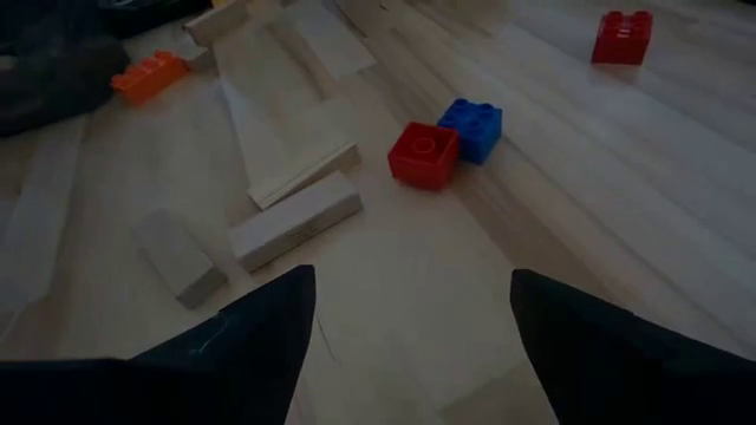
Query: Can I get the width of the red block at pixel x=423, y=154?
Result: 3.9 cm.
Query: distance from camera to the red block at pixel x=423, y=154?
Result: 21.8 cm.
